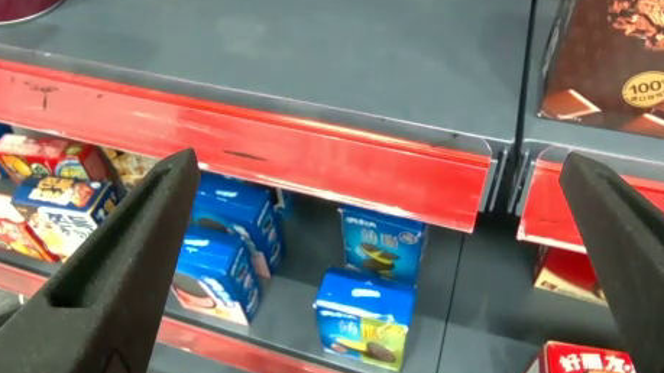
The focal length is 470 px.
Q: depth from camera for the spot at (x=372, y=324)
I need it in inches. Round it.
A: 19 inches
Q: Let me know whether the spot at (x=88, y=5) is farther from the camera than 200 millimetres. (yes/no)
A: yes
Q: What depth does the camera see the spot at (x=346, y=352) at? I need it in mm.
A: 560 millimetres
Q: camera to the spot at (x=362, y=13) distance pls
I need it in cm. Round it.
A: 30 centimetres
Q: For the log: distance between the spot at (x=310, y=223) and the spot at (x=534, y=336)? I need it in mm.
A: 331 millimetres
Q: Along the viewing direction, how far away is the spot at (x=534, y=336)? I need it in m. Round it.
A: 0.57 metres
